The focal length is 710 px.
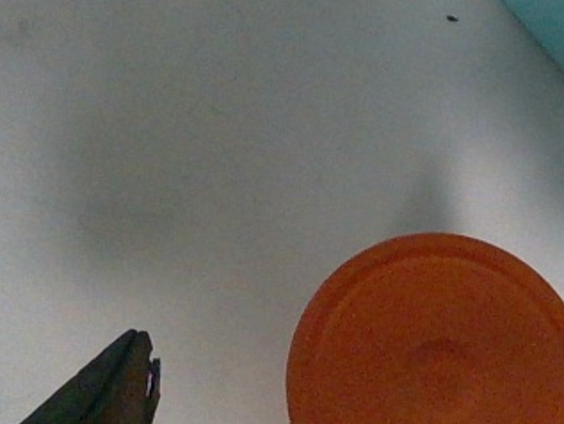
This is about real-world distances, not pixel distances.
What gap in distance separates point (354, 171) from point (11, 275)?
95 millimetres

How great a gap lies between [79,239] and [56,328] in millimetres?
24

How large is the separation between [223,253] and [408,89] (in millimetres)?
73

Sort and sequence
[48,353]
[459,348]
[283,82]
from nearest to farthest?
[459,348], [48,353], [283,82]

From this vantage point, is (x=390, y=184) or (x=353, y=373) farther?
(x=390, y=184)

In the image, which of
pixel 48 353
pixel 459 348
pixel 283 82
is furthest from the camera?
pixel 283 82

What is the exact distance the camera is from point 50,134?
0.679ft

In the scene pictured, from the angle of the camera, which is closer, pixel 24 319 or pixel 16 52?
pixel 24 319

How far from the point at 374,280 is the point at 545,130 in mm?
121

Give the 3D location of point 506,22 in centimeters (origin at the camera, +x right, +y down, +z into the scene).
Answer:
(7.1, -6.0, 21.6)

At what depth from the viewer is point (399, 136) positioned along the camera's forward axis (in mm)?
204

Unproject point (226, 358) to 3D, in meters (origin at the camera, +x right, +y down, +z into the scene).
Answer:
(-0.014, 0.037, 0.184)

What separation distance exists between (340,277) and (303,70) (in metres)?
0.12

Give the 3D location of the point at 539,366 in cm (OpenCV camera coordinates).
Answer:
(3.7, 2.2, 10.0)

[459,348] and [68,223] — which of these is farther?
[68,223]

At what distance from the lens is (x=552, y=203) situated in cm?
19.6

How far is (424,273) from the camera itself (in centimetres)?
10.6

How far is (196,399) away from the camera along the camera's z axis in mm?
180

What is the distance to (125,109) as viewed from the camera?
20.9 centimetres

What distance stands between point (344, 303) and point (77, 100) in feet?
0.44

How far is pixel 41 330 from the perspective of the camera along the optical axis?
188 mm

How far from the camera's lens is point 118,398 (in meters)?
0.09

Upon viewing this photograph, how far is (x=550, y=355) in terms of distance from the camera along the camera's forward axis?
0.10m
